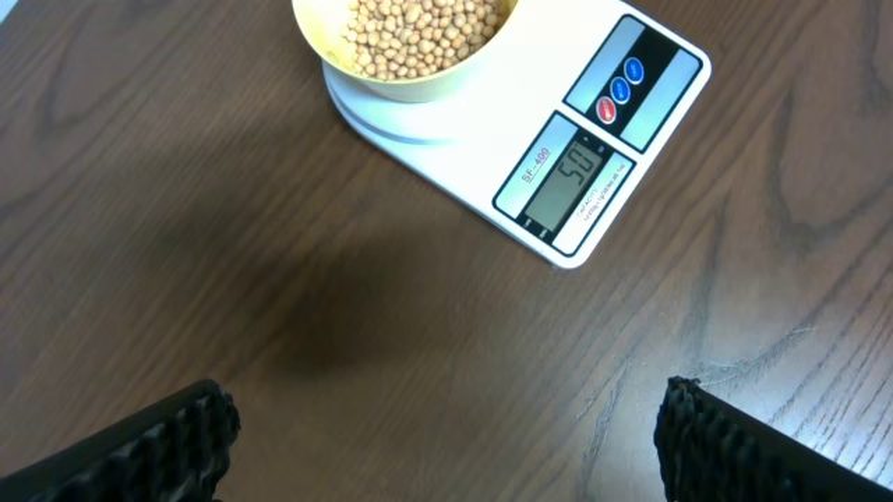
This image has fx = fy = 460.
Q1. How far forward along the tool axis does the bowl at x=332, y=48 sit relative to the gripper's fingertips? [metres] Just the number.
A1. 0.189

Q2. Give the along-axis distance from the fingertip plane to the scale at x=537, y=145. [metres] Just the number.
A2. 0.188

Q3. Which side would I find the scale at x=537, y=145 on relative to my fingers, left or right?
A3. right

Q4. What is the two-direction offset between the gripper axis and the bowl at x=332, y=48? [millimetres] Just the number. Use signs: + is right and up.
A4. -61, 64

